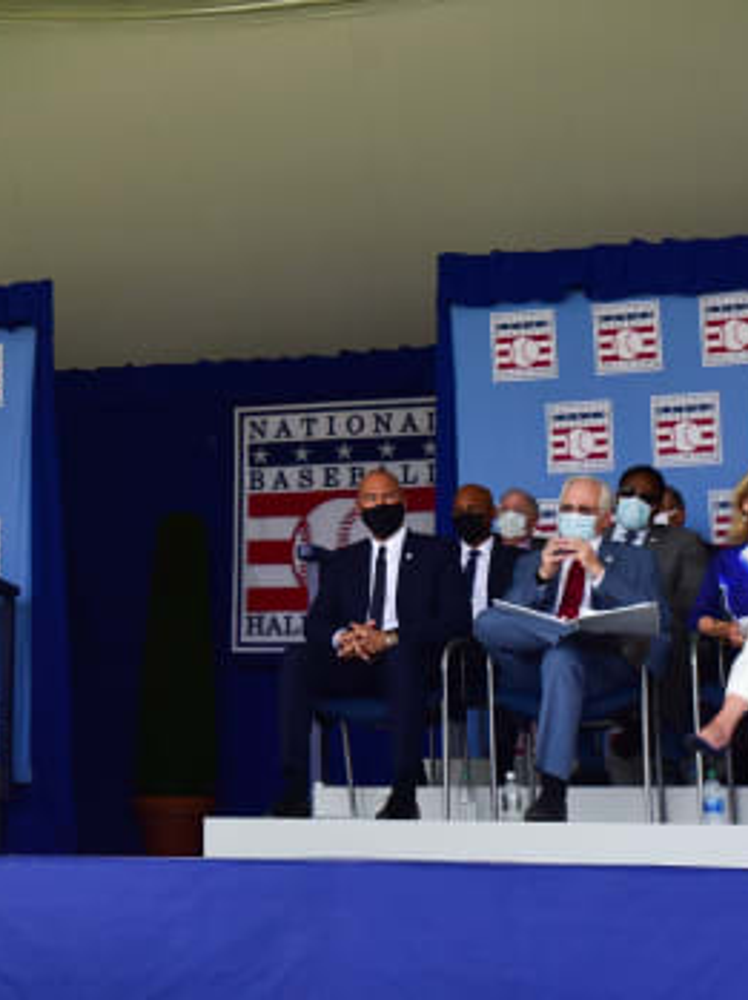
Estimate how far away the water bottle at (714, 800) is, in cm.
476.2
